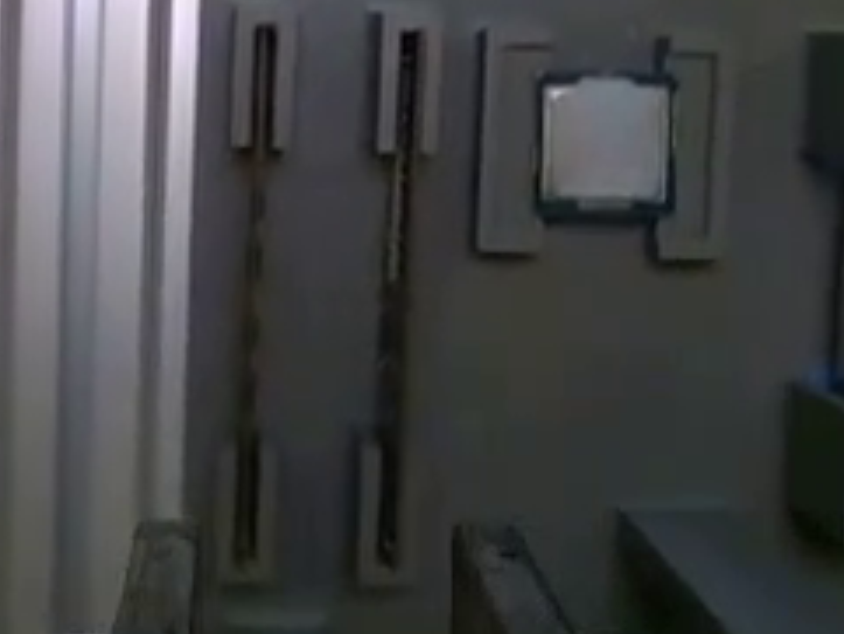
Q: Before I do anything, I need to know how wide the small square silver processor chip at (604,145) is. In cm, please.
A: roughly 3.3 centimetres
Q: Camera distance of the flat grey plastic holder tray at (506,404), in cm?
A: roughly 36.5 centimetres
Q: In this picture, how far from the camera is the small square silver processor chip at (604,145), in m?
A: roughly 0.351 metres
